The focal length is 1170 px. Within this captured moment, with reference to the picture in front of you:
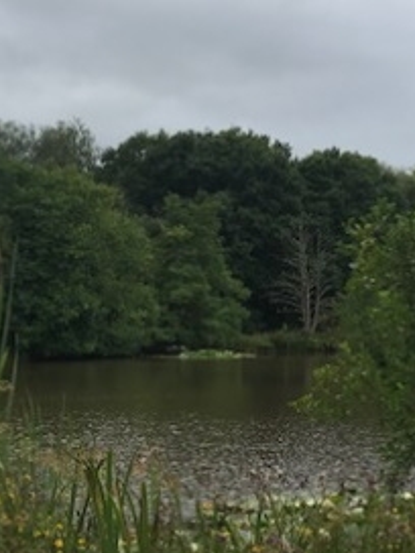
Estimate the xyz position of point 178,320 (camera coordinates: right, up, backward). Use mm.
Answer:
(-1393, -2030, -55444)

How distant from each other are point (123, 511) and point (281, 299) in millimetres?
60992

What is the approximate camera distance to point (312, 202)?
69.7m

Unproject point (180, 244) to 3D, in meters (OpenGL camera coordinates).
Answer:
(-1.38, 1.59, -58.61)

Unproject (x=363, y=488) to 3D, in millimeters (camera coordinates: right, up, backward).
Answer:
(931, -1264, -7180)

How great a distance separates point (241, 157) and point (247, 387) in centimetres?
3739

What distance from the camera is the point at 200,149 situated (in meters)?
68.7

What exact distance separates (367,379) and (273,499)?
169cm

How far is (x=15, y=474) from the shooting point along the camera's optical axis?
4.58m

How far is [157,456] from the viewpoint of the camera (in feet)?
19.0

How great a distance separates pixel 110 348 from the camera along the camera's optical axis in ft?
166

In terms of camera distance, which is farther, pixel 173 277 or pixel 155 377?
pixel 173 277

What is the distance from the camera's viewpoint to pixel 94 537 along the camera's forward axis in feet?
14.4

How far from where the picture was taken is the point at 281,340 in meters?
59.0

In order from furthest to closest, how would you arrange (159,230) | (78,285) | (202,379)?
(159,230) > (78,285) > (202,379)

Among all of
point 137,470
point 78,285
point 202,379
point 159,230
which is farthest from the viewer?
point 159,230

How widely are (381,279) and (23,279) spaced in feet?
145

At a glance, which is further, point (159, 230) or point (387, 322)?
point (159, 230)

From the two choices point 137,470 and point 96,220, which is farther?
point 96,220

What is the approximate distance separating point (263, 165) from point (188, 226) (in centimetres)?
1113

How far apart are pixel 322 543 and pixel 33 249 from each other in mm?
46750

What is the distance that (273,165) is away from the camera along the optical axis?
6913 centimetres

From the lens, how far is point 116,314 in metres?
51.0
